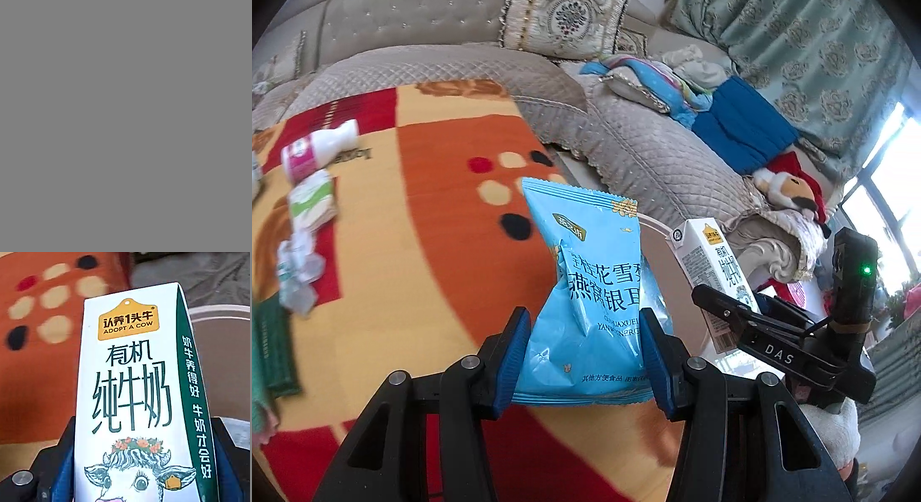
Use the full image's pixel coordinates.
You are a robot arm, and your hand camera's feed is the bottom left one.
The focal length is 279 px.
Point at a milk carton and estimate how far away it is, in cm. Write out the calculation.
Position in the image: (138, 431)
Edge pixels: (75, 432), (210, 427)
Size in pixels = √((210 − 75)² + (432 − 427)²) = 135 px
Actual size ≈ 4.7 cm
Depth = focal length × actual size / size in pixels = 279 × 4.7 / 135 = 9.7 cm
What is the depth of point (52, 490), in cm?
7.1
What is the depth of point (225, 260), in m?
1.029
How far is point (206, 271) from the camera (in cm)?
101.0
